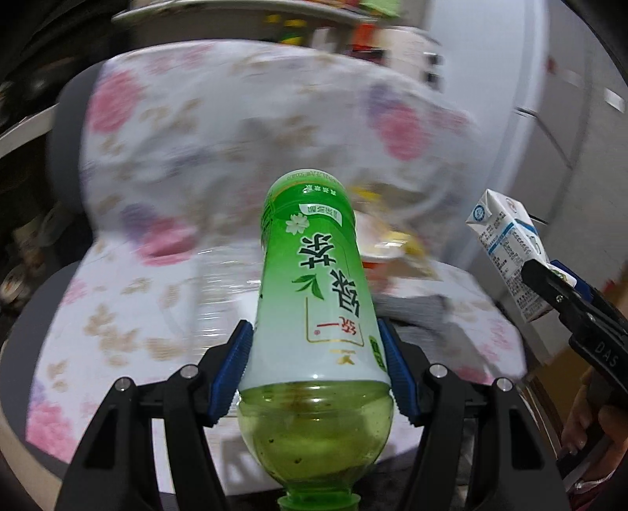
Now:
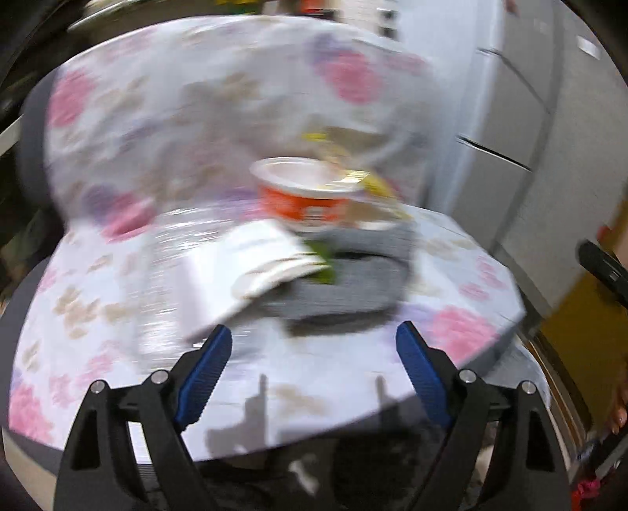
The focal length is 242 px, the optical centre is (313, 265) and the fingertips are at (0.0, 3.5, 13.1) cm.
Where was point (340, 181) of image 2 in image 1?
[386, 245]
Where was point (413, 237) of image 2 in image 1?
[442, 303]
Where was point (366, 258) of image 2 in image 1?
[408, 327]
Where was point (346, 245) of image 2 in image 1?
[392, 314]
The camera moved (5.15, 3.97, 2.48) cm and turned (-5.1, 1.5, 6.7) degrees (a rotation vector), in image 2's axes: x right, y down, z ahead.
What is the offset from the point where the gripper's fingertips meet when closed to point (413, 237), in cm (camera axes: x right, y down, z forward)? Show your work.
In image 1: (442, 303)
Lens distortion: too large to triangulate
Depth ≈ 22.7 cm
Right of the camera ≈ 10.1 cm
Down from the camera ≈ -2.8 cm
From the fingertips = (right, down, depth) − fingertips = (10.1, -2.8, 22.7) − (0.0, 3.5, 13.1) = (10.1, -6.3, 9.6) cm
Between the fingers? no
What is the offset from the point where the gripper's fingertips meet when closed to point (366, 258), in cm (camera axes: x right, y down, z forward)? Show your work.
In image 1: (408, 327)
Lens distortion: too large to triangulate
Depth ≈ 22.9 cm
Right of the camera = (x − centre x) × depth ÷ focal length = (366 − 313) × 22.9 ÷ 242 = 5.0 cm
Down from the camera = (y − centre y) × depth ÷ focal length = (258 − 265) × 22.9 ÷ 242 = -0.7 cm
From the fingertips = (right, down, depth) − fingertips = (5.0, -0.7, 22.9) − (0.0, 3.5, 13.1) = (5.0, -4.2, 9.8) cm
Between the fingers? no
